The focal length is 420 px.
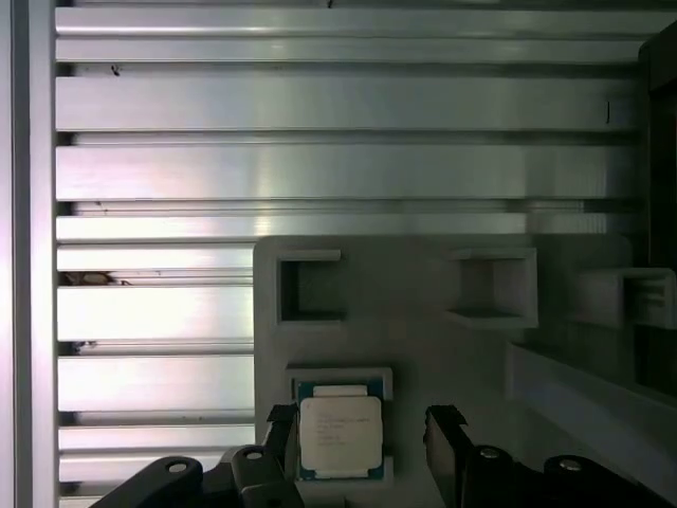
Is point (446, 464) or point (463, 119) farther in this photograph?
point (463, 119)

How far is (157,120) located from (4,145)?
8.6 centimetres

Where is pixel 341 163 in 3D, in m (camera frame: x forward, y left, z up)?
(0.238, -0.002, 0.054)

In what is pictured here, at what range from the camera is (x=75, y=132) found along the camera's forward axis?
0.24 metres

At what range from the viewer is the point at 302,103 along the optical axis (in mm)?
237

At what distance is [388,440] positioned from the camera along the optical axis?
0.763ft

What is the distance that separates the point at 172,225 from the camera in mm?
236

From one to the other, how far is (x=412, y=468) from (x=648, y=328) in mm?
153

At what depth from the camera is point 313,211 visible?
0.24 m

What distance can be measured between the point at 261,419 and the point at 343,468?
0.168ft

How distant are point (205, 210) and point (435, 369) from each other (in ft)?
0.52

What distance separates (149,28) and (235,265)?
0.14 meters

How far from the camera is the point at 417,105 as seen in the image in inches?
9.41

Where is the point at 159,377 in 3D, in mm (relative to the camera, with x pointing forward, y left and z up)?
(235, 101, -67)

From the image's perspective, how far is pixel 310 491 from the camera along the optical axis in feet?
0.76

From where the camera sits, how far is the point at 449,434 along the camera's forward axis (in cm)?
12.0

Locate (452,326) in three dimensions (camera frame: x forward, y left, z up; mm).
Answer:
(234, -64, -38)

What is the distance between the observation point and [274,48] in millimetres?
237

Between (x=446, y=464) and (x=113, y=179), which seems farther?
(x=113, y=179)

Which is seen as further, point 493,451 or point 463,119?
point 463,119

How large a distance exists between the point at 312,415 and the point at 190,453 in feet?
0.26
